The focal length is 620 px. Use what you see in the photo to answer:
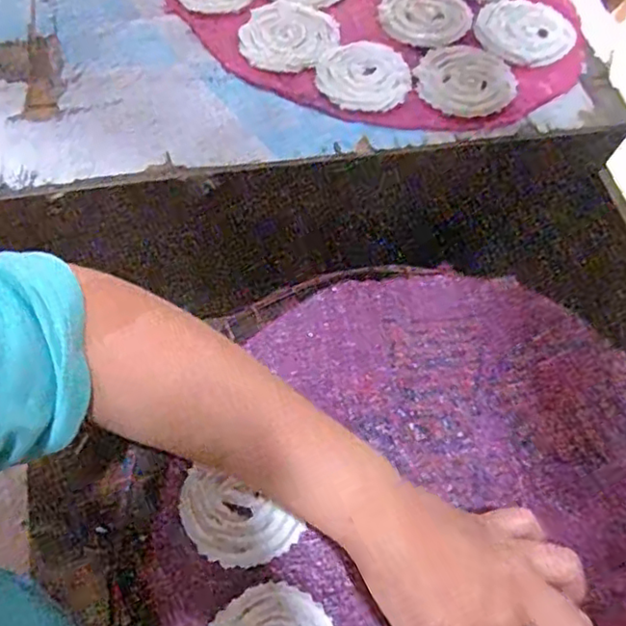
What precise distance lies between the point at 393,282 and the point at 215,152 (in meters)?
0.165

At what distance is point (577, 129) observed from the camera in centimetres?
52.3

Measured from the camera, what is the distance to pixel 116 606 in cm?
33.5

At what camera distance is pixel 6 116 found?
45.5 cm

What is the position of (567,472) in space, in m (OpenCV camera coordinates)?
(0.164, 0.104, 0.419)

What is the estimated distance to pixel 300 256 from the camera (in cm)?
45.7

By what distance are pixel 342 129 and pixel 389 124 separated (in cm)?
3.8

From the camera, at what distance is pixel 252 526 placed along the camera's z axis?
36.8 centimetres

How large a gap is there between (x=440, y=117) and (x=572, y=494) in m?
0.295

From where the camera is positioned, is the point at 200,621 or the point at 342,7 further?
the point at 342,7

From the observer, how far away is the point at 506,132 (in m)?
0.508

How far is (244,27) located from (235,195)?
0.555ft

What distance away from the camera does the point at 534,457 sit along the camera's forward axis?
42.0 cm

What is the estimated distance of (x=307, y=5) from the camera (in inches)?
21.40

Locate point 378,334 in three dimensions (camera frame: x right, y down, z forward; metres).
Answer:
(0.045, 0.015, 0.448)

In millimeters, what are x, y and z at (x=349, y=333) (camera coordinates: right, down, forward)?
(25, 15, 444)

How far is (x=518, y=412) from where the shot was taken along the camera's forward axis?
0.434m

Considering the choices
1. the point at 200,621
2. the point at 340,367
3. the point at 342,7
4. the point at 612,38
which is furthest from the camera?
the point at 612,38

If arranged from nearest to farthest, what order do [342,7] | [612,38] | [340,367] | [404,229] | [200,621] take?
[200,621], [340,367], [404,229], [342,7], [612,38]

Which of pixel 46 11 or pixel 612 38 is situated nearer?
pixel 46 11

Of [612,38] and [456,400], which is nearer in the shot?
[456,400]

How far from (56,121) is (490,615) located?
0.431m

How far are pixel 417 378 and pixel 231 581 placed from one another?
18.1cm
